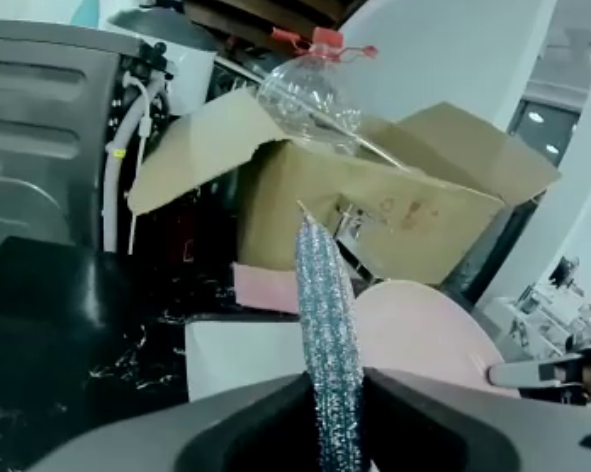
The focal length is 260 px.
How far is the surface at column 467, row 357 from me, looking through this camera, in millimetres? 236 millimetres from the camera.
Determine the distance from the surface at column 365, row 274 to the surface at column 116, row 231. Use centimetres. That's roughly 47 centimetres.
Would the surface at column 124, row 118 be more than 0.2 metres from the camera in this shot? Yes.
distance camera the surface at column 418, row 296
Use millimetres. 244 millimetres or so.
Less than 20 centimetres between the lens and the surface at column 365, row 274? No.
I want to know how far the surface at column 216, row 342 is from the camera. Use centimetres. Roughly 29 centimetres.
